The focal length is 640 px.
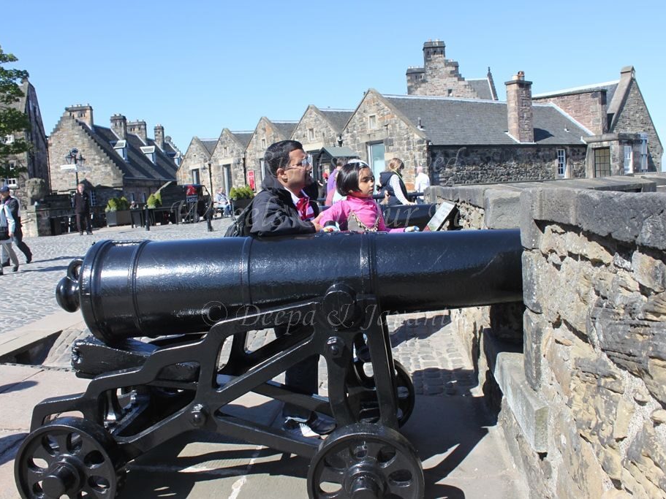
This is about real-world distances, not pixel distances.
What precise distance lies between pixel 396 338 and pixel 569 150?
29.4 meters

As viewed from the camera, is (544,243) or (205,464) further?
(205,464)

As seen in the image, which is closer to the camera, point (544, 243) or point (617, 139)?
point (544, 243)

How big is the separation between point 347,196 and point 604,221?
2644 mm

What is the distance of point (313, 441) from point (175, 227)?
22.9m

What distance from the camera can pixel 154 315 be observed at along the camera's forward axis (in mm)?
3034

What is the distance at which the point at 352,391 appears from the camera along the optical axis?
3140 millimetres

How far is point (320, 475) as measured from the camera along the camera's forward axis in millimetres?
2762

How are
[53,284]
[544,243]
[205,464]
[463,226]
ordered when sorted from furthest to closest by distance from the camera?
1. [53,284]
2. [463,226]
3. [205,464]
4. [544,243]

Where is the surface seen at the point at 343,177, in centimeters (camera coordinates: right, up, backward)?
(7, 48, -430)

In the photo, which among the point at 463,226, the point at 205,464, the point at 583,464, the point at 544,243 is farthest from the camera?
the point at 463,226

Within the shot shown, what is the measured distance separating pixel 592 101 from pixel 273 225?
1400 inches

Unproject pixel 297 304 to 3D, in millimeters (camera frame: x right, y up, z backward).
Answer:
(-156, -239, -2806)

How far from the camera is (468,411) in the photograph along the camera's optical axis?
401 cm

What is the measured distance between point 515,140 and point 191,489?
97.6ft

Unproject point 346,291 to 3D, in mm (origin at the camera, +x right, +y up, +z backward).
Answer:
(56, -181, -2744)

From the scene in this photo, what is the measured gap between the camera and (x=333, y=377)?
283 cm

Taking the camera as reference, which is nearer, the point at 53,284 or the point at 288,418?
the point at 288,418

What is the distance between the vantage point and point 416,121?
28.3m

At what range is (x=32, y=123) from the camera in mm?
44372

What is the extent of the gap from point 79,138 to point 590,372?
47.6m

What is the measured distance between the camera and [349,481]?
2695 millimetres

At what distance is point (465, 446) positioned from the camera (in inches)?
137
